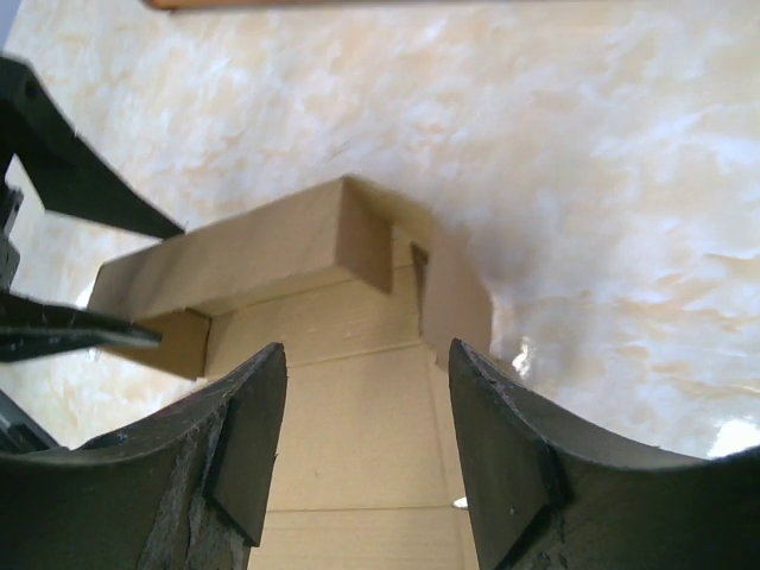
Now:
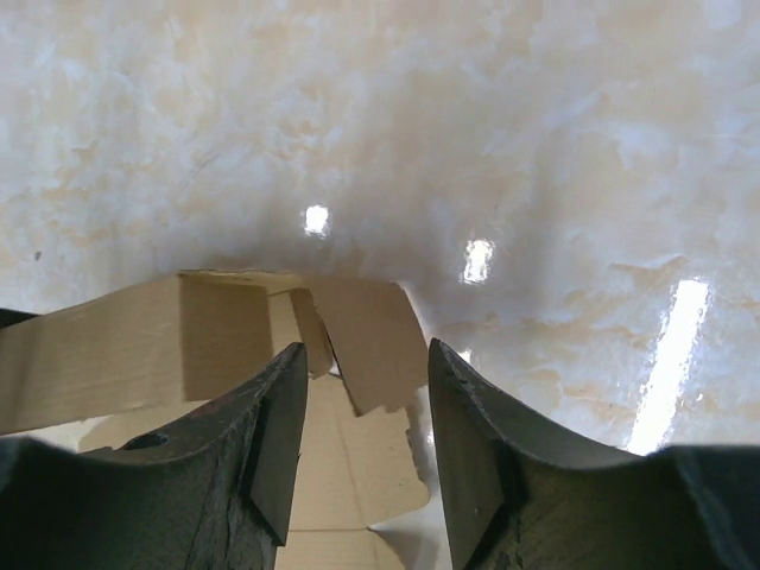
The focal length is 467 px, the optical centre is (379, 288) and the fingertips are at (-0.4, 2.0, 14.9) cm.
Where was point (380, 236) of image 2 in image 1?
[489, 219]
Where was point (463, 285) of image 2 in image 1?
[562, 265]
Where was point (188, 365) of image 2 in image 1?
[341, 237]
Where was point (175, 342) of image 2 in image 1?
[332, 222]
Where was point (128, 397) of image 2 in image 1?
[277, 270]
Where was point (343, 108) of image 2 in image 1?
[472, 115]
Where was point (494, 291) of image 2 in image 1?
[591, 272]
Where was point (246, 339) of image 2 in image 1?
[376, 249]
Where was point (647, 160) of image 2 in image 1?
[743, 168]
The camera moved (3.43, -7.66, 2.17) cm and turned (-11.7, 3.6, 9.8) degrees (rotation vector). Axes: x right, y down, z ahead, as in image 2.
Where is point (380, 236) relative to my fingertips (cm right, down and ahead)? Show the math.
Match in image 1: (489, 219)
Lens distortion: small
With the camera's turn undone = (489, 219) rotated by (11.7, -3.6, -9.8) degrees = (442, 103)
Shift in y = 103 - 236 = -133 px
Pixels from centre = 103 - 288 = -185 px
Depth = (focal length · move down - pixels from centre · move ahead) / shift = (467 · (-7.66) - (-185) · 2.17) / (-133) = (-3577.22 - (-401.45)) / (-133) = -3175.77 / (-133) = 23.9 cm
Right of the camera = (x - centre x) · depth / focal length = (380 - 379) · 23.9 / 467 = 0.1 cm
Down from the camera = (y - centre y) · depth / focal length = (236 - 288) · 23.9 / 467 = -2.7 cm
From the fingertips = (right, down, depth) - fingertips = (0.1, -2.7, 23.9) - (-0.4, 2.0, 14.9) = (0.5, -4.7, 9.0) cm
Between the fingers? no
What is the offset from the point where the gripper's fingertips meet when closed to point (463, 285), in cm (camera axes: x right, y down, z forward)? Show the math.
Match in image 1: (562, 265)
Lens distortion: small
With the camera's turn undone = (562, 265) rotated by (11.7, -3.6, -9.8) degrees = (520, 140)
Shift in y = 140 - 285 = -145 px
Pixels from centre = 140 - 288 = -148 px
Depth = (focal length · move down - pixels from centre · move ahead) / shift = (467 · (-7.66) - (-148) · 2.17) / (-145) = (-3577.22 - (-321.16)) / (-145) = -3256.06 / (-145) = 22.5 cm
Right of the camera = (x - centre x) · depth / focal length = (463 - 379) · 22.5 / 467 = 4.0 cm
Down from the camera = (y - centre y) · depth / focal length = (285 - 288) · 22.5 / 467 = -0.1 cm
From the fingertips = (right, down, depth) - fingertips = (4.0, -0.1, 22.5) - (-0.4, 2.0, 14.9) = (4.4, -2.1, 7.6) cm
Between the fingers? no
